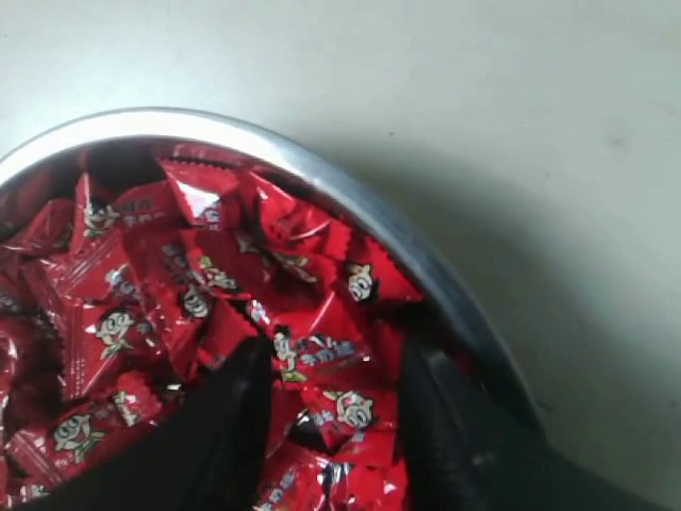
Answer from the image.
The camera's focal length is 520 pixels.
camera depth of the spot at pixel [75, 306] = 17.4 cm
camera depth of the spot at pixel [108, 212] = 16.4 cm
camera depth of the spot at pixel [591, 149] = 13.8 cm
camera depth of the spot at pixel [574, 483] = 6.5 cm
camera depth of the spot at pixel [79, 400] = 17.6 cm
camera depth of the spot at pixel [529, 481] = 6.5 cm
